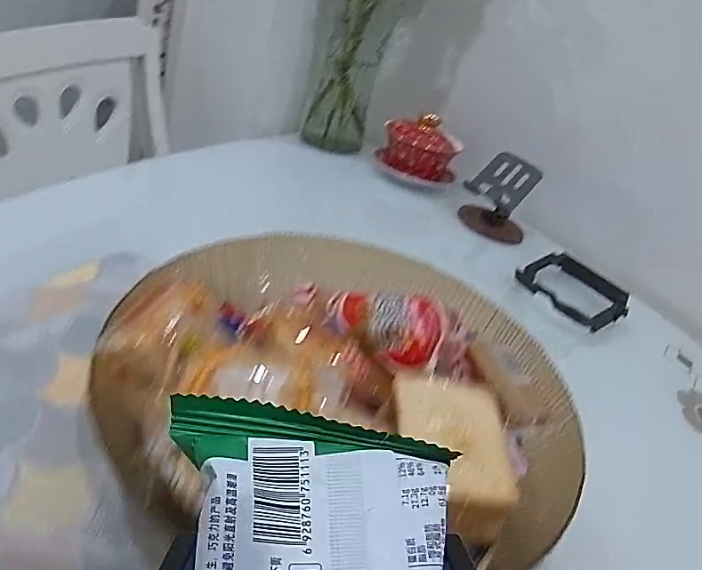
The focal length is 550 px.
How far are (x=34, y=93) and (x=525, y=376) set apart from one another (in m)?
0.683

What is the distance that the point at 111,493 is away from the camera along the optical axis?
0.255 meters

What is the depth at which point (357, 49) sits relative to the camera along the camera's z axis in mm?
747

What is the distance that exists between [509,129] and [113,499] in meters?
0.695

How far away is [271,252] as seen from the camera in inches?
14.29

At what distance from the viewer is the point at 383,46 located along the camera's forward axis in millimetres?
741

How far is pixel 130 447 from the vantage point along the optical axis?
0.670 feet

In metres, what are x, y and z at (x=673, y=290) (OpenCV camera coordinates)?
(0.438, -0.015, 0.652)

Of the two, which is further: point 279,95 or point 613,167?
point 279,95

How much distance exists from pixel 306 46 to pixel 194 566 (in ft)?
2.623

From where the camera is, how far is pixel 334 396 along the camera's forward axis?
0.211m

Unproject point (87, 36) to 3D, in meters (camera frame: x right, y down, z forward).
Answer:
(-0.351, -0.371, 0.648)

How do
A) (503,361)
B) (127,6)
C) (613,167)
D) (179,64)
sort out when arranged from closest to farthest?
1. (503,361)
2. (613,167)
3. (179,64)
4. (127,6)

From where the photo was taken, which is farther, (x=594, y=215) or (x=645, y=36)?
(x=594, y=215)

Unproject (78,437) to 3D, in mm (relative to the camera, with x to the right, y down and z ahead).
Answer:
(-158, 83, 279)

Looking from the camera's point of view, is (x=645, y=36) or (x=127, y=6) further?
(x=127, y=6)

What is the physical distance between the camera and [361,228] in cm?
61.1

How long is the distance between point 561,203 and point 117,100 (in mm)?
651

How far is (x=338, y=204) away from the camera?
0.648m

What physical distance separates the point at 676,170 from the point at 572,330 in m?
0.283

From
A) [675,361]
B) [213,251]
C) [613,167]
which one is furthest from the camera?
[613,167]

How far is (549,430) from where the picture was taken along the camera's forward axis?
0.944 ft
